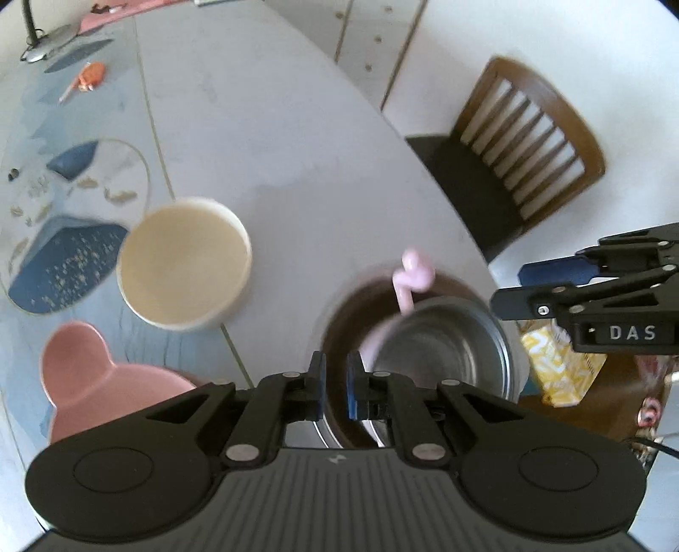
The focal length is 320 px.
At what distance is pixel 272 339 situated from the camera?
10.96 inches

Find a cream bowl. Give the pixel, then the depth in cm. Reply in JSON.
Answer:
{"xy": [185, 263], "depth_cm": 27.9}

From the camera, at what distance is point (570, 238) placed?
2.621 ft

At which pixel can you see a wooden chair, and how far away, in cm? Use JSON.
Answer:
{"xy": [517, 161], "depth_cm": 83.3}

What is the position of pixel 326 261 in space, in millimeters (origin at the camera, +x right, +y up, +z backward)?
(-10, 22, -316)

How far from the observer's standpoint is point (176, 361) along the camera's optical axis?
253 mm

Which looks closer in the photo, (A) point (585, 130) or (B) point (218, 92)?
(B) point (218, 92)

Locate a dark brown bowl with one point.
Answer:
(339, 314)

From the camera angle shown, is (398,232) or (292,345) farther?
(398,232)

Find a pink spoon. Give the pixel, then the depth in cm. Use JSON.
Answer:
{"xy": [409, 275], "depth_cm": 23.0}

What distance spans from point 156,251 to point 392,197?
10.34 inches

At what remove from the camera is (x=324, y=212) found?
1.106 feet

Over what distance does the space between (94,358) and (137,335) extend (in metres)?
0.062

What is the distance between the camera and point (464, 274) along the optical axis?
0.343 m

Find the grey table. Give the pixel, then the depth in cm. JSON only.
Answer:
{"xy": [263, 128], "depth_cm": 36.8}

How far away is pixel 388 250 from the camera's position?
0.334m

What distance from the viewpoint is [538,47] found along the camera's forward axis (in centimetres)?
57.8

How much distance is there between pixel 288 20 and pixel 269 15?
0.830 ft

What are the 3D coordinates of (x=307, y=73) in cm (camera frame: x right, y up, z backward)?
(-4.6, 33.6, -43.0)

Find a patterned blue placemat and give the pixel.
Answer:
(63, 237)

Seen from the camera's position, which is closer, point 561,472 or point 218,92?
point 561,472

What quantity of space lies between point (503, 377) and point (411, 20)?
123.5 centimetres

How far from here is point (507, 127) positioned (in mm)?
800
